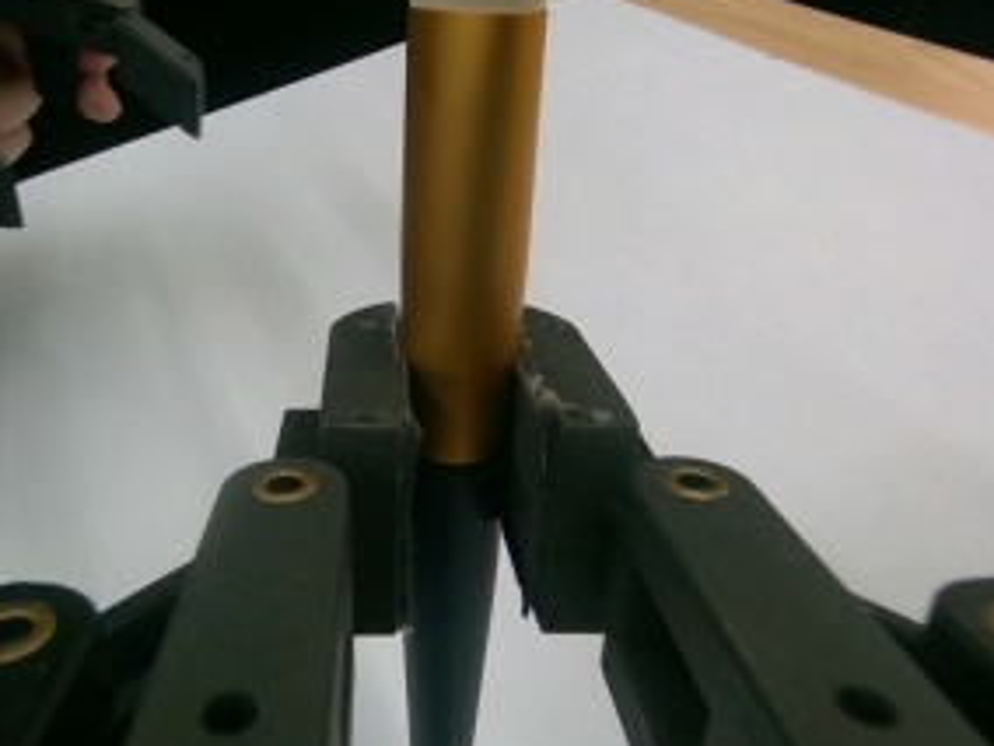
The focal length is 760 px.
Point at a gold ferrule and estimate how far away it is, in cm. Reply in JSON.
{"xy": [474, 54], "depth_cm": 8.0}
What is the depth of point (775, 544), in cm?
6.5
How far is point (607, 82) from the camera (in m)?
0.44
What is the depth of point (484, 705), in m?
0.20
